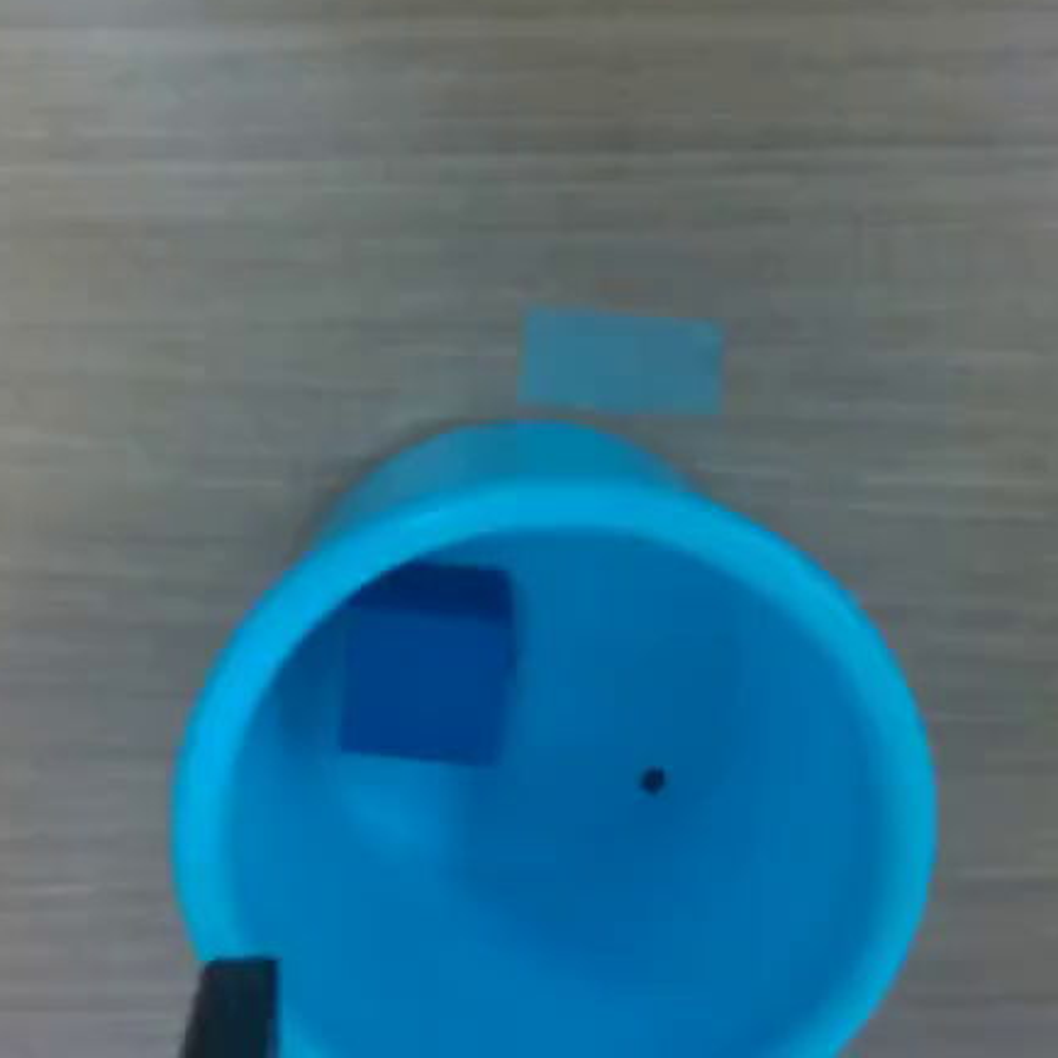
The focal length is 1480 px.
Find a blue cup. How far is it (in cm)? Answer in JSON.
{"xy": [683, 864], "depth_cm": 25.4}
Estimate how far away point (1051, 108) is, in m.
0.241
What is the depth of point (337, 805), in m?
0.267
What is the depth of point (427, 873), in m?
0.266
